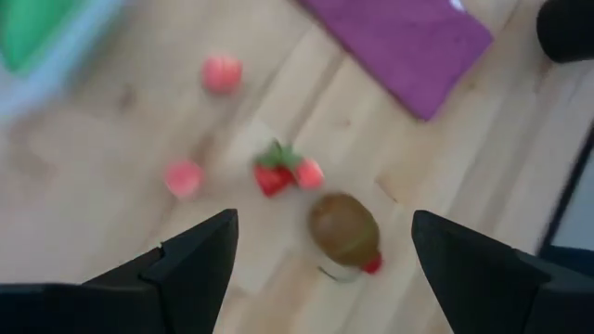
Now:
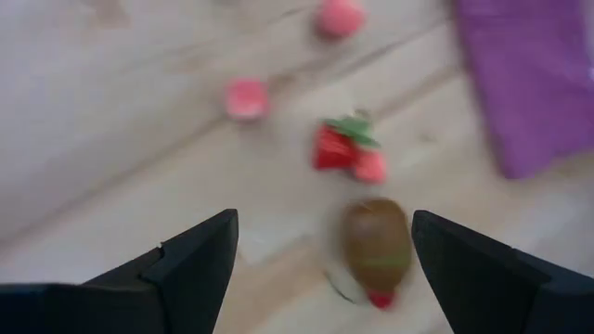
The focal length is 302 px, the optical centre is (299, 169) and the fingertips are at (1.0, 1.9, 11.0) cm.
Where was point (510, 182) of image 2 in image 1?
[428, 122]
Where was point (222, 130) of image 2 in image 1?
[180, 207]
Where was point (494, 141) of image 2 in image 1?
[398, 98]
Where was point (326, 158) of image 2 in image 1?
[270, 188]
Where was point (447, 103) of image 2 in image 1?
[347, 87]
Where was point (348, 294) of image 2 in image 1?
[344, 275]
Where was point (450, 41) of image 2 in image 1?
[324, 36]
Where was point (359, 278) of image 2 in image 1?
[346, 262]
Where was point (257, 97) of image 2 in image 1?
[191, 172]
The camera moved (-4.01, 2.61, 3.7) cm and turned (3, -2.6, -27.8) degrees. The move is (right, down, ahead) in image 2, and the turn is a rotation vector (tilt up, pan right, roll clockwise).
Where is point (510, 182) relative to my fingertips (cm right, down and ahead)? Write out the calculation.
Match in image 1: (428, 122)
Lens distortion: small
Without the rotation = (428, 122) rotated by (-3, 2.6, 27.8) degrees = (447, 207)
Disparity in x = 447 - 510 = -63 px
Pixels from centre = 447 - 299 = 148 px
Depth = (focal length * move right - pixels from centre * move ahead) / disparity = (302 * (-4.01) - 148 * 3.7) / (-63) = (-1211.02 - 547.6) / (-63) = -1758.62 / (-63) = 27.9 cm
Right of the camera ~ 19.8 cm
Down from the camera ~ 1.2 cm
Offset = (right, down, depth) - fingertips = (19.8, 1.2, 27.9) - (1.0, 1.9, 11.0) = (18.8, -0.7, 16.9) cm
Would the fingertips close on that exact spot? no
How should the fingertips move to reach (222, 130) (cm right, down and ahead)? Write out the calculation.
Match in image 1: (180, 207)
Lens distortion: small
Without the rotation = (180, 207) rotated by (-3, 2.6, 27.8) degrees = (187, 166)
Disparity in y = 166 - 130 = 36 px
Pixels from centre = 166 - 169 = -3 px
Depth = (focal length * move down - pixels from centre * move ahead) / disparity = (302 * 2.61 - (-3) * 3.7) / 36 = (788.22 - (-11.1)) / 36 = 799.32 / 36 = 22.2 cm
Right of the camera = (x - centre x) * depth / focal length = (222 - 299) * 22.2 / 302 = -5.7 cm
Down from the camera = (y - centre y) * depth / focal length = (130 - 169) * 22.2 / 302 = -2.9 cm
Offset = (right, down, depth) - fingertips = (-5.7, -2.9, 22.2) - (1.0, 1.9, 11.0) = (-6.7, -4.8, 11.2) cm
Would the fingertips close on that exact spot? no
